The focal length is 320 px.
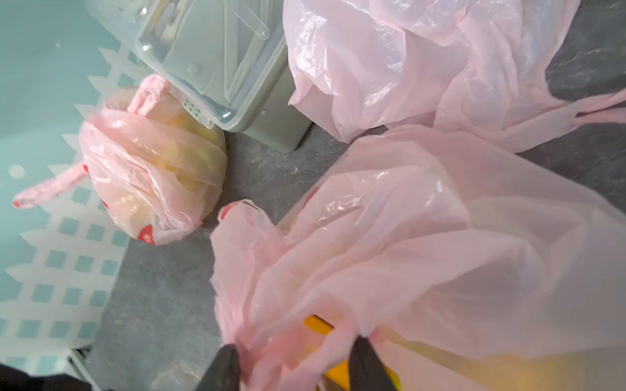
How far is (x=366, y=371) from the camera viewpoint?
3.17 inches

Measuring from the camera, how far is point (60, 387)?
131 millimetres

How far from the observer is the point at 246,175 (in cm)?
46.3

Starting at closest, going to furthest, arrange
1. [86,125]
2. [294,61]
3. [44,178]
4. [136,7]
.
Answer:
[294,61] → [136,7] → [86,125] → [44,178]

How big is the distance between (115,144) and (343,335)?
382mm

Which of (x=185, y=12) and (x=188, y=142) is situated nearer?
(x=185, y=12)

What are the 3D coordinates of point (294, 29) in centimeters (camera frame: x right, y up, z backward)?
(-1.4, 11.4, -23.2)

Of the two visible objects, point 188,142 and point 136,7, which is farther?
point 188,142

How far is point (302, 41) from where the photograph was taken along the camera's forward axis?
23.1cm

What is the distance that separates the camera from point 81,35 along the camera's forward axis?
0.60 meters

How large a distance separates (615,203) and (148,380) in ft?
1.83

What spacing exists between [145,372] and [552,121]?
56.0 cm

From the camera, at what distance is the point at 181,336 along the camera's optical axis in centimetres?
44.0

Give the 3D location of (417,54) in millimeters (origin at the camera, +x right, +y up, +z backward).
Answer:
(73, 93, -227)

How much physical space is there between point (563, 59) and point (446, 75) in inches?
4.74

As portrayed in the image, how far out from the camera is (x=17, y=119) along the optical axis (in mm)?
526

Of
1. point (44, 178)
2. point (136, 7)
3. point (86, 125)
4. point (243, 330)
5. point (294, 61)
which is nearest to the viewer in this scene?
point (243, 330)

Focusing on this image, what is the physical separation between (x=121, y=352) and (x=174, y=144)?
1.157 ft

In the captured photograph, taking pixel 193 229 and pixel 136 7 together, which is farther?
pixel 193 229

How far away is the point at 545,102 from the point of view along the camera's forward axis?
0.23 metres

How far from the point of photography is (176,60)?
281mm

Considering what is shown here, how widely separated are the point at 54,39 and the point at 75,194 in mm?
278

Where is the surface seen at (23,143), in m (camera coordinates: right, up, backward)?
(-0.523, 0.087, -0.536)
